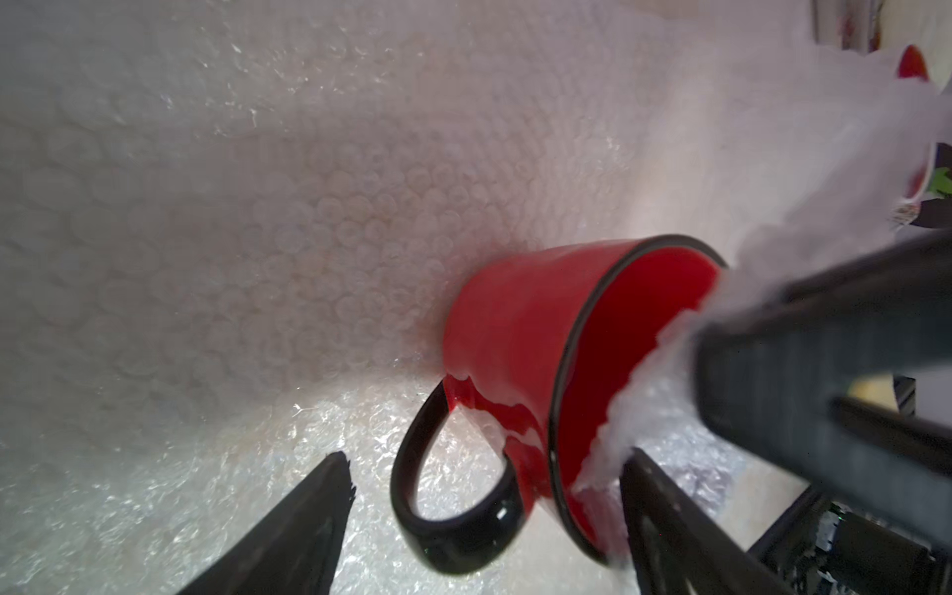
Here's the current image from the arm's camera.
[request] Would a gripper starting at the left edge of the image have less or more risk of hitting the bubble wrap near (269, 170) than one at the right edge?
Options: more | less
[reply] more
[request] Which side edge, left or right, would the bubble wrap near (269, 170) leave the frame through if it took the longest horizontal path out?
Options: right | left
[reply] right
